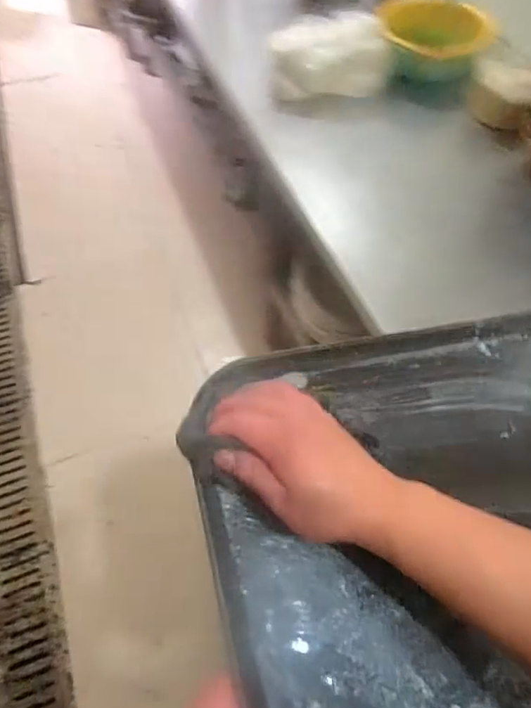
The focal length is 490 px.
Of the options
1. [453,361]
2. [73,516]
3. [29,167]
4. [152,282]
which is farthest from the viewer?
[29,167]

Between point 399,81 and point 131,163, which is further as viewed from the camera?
point 131,163

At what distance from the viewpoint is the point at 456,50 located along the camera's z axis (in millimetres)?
1187

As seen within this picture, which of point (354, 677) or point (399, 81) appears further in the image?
point (399, 81)

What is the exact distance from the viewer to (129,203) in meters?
2.096

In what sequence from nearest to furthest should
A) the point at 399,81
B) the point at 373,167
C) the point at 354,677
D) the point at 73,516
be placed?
the point at 354,677 < the point at 373,167 < the point at 399,81 < the point at 73,516

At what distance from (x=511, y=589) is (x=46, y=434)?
1.599 meters

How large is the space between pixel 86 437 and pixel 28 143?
5.006ft

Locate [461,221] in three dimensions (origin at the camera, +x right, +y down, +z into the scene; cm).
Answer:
(45.4, -30.8, 112.1)

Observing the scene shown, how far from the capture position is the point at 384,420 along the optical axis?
1.465ft

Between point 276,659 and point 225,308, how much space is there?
1830mm

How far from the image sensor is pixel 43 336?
183.8cm

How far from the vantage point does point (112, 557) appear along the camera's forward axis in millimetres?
1447

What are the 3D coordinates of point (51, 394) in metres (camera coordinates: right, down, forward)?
(-0.743, 0.138, 1.723)

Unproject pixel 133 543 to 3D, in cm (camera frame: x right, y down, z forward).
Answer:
(-38.8, 55.8, 146.3)

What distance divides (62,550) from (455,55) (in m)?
1.709

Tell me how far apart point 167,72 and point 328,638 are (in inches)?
94.13

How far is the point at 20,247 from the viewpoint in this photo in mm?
2026

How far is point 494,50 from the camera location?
1.152 meters

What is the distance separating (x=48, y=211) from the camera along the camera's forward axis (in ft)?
6.865

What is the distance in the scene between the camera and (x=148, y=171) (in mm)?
2163

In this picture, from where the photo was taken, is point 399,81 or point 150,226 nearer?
point 399,81

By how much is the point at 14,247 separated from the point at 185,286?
2.357 feet
